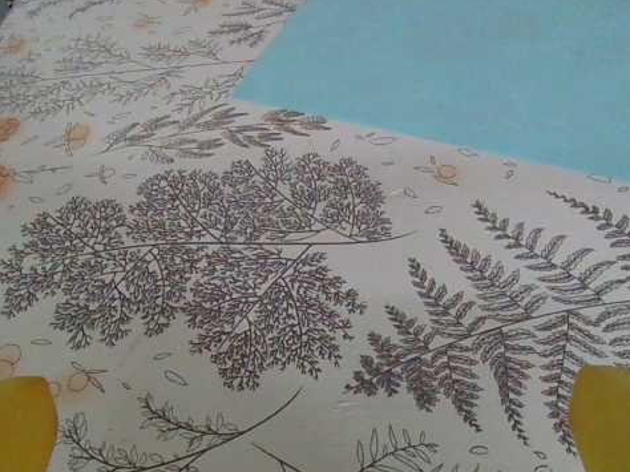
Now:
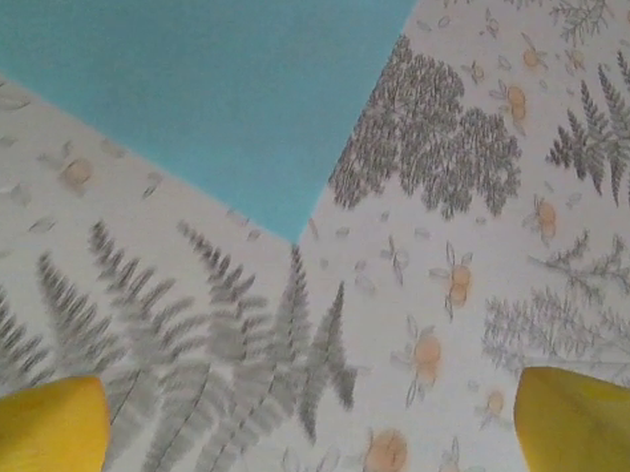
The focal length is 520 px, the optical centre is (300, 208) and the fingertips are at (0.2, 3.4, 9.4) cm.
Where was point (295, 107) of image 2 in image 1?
[606, 98]
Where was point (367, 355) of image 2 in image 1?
out of view
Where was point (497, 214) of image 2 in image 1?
out of view
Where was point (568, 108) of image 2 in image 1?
out of view
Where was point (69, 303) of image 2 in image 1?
[477, 263]
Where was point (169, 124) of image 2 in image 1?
[504, 130]
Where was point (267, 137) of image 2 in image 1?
[593, 122]
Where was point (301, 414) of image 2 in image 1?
out of view
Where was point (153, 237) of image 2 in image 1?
[528, 205]
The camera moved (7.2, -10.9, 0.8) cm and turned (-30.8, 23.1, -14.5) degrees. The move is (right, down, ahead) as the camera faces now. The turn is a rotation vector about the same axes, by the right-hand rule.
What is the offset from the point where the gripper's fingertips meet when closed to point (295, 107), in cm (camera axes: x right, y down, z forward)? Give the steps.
Match in image 1: (606, 98)
Lens distortion: small
Without the rotation = (606, 98) rotated by (30.8, -23.1, 14.5) degrees = (460, -145)
Parallax in y = -145 - 107 = -252 px
Pixels from centre = -145 - 208 = -353 px
Depth = (focal length × move down - pixels from centre × move ahead) / parallax = (520 × (-10.9) - (-353) × 0.8) / (-252) = (-5668 - (-282.4)) / (-252) = -5385.6 / (-252) = 21.4 cm
Right of the camera = (x - centre x) × depth / focal length = (295 - 300) × 21.4 / 520 = -0.2 cm
Down from the camera = (y - centre y) × depth / focal length = (107 - 208) × 21.4 / 520 = -4.2 cm
From the fingertips = (right, down, depth) - fingertips = (-0.2, -4.2, 21.4) - (0.2, 3.4, 9.4) = (-0.4, -7.6, 12.0) cm
Between the fingers? no
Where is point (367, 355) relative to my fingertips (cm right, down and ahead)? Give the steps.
Match in image 1: out of view, so can't triangulate
Depth ≈ 21.1 cm
Right of the camera = (x - centre x) × depth / focal length = (367 - 300) × 21.1 / 520 = 2.7 cm
Down from the camera = (y - centre y) × depth / focal length = (355 - 208) × 21.1 / 520 = 6.0 cm
From the fingertips = (right, down, depth) - fingertips = (2.7, 6.0, 21.1) - (0.2, 3.4, 9.4) = (2.5, 2.6, 11.7) cm
Between the fingers? no
